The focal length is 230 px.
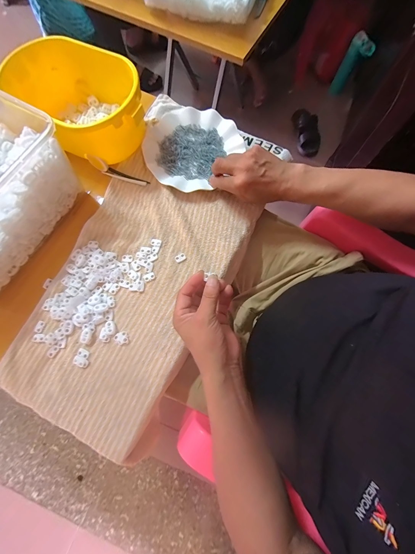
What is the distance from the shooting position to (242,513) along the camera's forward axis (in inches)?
10.11

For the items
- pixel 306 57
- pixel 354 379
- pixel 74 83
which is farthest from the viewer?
pixel 306 57

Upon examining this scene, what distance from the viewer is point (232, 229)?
411 millimetres

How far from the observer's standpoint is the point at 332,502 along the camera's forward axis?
19.5 centimetres

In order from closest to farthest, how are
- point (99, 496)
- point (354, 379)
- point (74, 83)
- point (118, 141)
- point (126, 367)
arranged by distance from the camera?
point (354, 379), point (126, 367), point (118, 141), point (74, 83), point (99, 496)

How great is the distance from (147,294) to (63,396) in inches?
7.58

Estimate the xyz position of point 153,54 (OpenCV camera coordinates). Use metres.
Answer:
(-0.283, -1.174, 1.212)

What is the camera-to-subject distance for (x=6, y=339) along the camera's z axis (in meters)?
0.40

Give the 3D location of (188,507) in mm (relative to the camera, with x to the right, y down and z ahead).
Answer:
(-58, 710, 708)

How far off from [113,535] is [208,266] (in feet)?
2.91

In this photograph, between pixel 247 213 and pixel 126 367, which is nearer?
pixel 126 367

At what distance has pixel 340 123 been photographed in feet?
3.61

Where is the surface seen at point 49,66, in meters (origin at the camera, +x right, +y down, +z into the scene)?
(-0.294, -0.391, 0.427)

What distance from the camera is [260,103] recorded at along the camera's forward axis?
1.08 meters

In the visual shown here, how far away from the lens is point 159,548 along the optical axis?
2.212 ft

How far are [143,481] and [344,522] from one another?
767 millimetres

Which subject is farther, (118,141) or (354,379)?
(118,141)

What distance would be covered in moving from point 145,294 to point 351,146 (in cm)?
129.4

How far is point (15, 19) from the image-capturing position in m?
1.36

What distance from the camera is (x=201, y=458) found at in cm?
33.4

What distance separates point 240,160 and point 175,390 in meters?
0.39

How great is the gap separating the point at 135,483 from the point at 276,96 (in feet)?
5.30

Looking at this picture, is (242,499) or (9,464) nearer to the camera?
(242,499)
